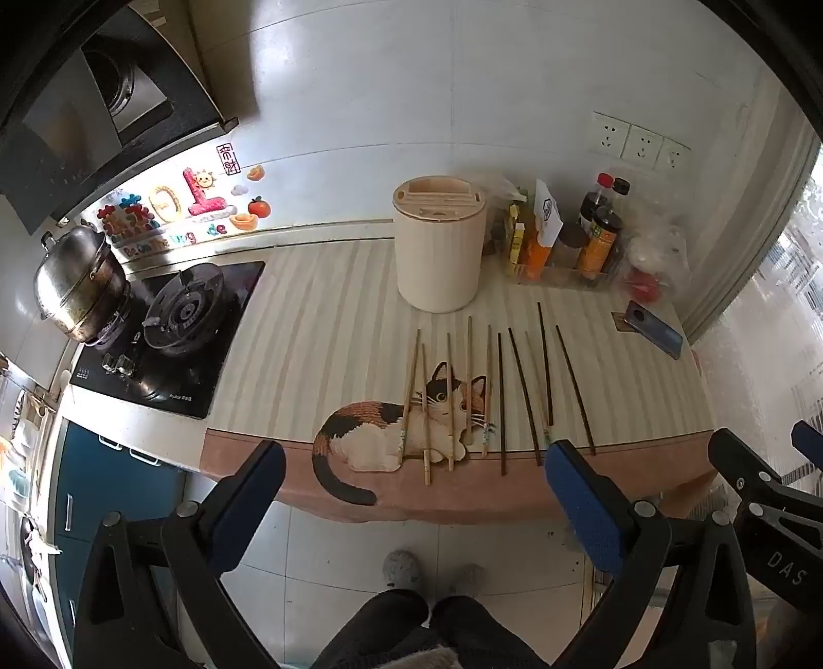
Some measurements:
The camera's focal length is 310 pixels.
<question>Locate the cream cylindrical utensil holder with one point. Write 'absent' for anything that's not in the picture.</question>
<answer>(x=439, y=242)</answer>
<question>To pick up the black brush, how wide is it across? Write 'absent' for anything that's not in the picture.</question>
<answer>absent</answer>
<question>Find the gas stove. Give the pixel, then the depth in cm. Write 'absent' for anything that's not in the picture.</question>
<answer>(x=175, y=319), 48.6 centimeters</answer>
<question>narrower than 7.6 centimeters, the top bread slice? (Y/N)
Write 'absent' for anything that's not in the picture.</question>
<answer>absent</answer>
